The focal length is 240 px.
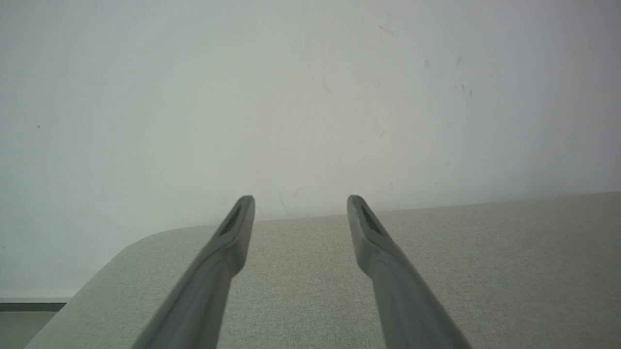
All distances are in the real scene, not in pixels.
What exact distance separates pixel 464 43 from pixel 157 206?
0.73 metres

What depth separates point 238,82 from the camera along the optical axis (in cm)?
44.4

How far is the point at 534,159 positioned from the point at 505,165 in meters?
0.07

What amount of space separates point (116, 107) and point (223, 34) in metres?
0.26

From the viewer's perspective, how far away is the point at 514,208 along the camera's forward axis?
341mm

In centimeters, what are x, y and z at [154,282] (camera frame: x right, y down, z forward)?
(-21.4, 16.0, 32.2)

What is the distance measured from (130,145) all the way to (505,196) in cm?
87.0

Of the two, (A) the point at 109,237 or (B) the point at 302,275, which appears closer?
(B) the point at 302,275

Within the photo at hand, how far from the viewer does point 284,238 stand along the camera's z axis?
372mm

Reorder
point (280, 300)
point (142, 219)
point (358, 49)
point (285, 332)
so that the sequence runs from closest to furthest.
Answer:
point (285, 332) → point (280, 300) → point (358, 49) → point (142, 219)

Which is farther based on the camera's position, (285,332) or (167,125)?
(167,125)

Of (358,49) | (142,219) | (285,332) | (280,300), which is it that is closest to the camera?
(285,332)

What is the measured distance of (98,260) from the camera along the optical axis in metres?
0.61

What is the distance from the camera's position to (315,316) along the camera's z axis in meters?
0.24

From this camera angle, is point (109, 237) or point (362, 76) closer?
point (362, 76)

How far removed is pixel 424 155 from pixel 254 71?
0.40 meters

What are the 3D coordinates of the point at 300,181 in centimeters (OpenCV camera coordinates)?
(-2.1, 3.1, 53.7)

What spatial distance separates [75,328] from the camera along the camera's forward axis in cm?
26.8

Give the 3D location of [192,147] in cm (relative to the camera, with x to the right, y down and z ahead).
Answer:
(-24.2, -4.2, 49.0)

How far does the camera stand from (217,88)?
1.463 feet

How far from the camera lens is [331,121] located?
48.2 centimetres

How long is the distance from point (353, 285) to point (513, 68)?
52.8 cm

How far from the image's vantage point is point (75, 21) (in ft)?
1.29
